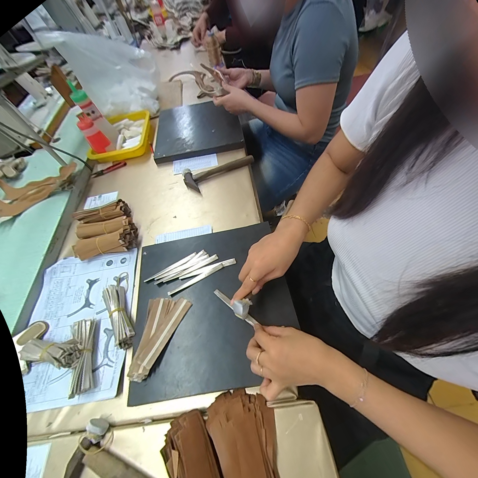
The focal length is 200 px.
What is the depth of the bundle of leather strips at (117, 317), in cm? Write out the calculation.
Edges: (111, 285), (126, 349)
True size ~ 13.4 cm
Size in the image = sqrt((126 - 111)**2 + (349 - 285)**2) = 66 px
Distance = focal length * true size / size in the image = 200 * 13.4 / 66 = 40.6 cm
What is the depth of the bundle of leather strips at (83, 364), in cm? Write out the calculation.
Edges: (84, 319), (80, 394)
True size ~ 14.0 cm
Size in the image = sqrt((84 - 80)**2 + (394 - 319)**2) = 75 px
Distance = focal length * true size / size in the image = 200 * 14.0 / 75 = 37.3 cm
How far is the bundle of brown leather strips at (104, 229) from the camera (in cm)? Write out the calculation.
Edges: (75, 233), (133, 222)
True size ~ 15.1 cm
Size in the image = sqrt((133 - 75)**2 + (233 - 222)**2) = 59 px
Distance = focal length * true size / size in the image = 200 * 15.1 / 59 = 51.2 cm
